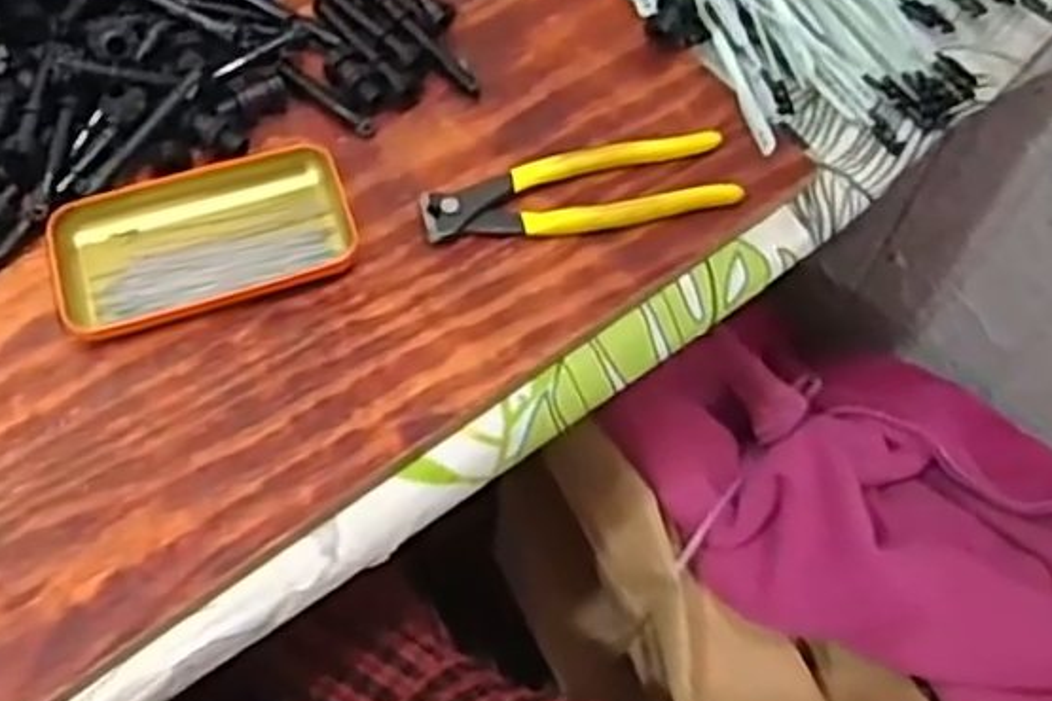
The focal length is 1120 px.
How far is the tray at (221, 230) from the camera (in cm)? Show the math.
Opposite edges: (53, 281), (348, 199)
Actual size parallel to the image plane ≈ 15.2 cm
Apparent size = sqrt((348 - 53)^2 + (281 - 199)^2) = 306 px
Distance = focal length * actual size / apparent size = 1120 * 15.2 / 306 = 55.6 cm
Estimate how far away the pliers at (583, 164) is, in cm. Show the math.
Opposite edges: (426, 238), (740, 187)
Actual size parallel to the image plane ≈ 16.5 cm
Apparent size = sqrt((740 - 426)^2 + (238 - 187)^2) = 318 px
Distance = focal length * actual size / apparent size = 1120 * 16.5 / 318 = 58.1 cm
